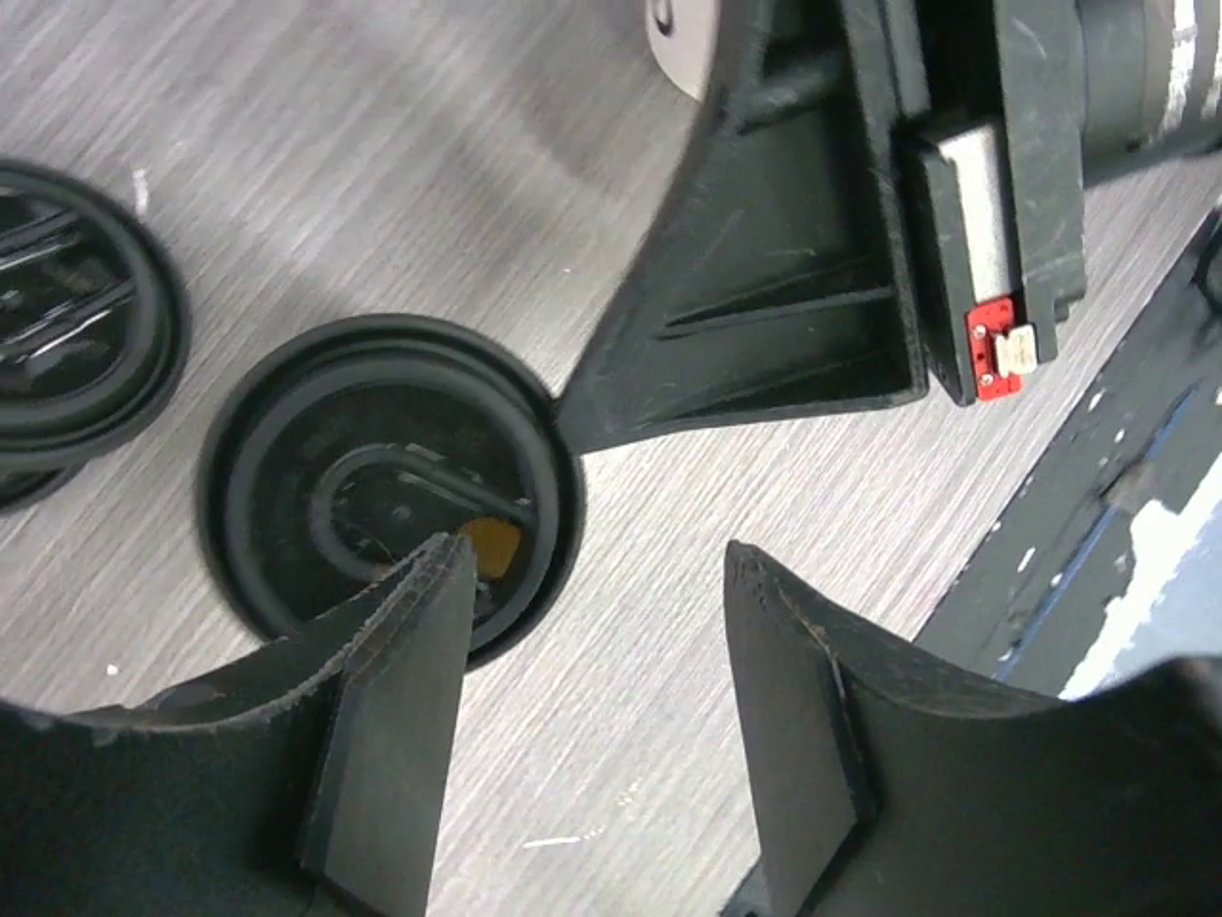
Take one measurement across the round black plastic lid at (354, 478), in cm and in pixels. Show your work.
Real size ≈ 8.4 cm
Opposite edges: (203, 460), (583, 506)
Apparent size = √((583 − 203)² + (506 − 460)²) = 383 px
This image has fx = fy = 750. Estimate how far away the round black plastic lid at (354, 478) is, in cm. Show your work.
Depth = focal length × real size ÷ apparent size = 750 × 8.4 ÷ 383 = 16.4 cm
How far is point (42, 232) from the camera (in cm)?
20.7
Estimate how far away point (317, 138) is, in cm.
26.0
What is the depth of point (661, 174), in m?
0.30
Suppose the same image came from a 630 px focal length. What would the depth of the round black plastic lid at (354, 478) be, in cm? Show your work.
Depth = focal length × real size ÷ apparent size = 630 × 8.4 ÷ 383 = 13.8 cm
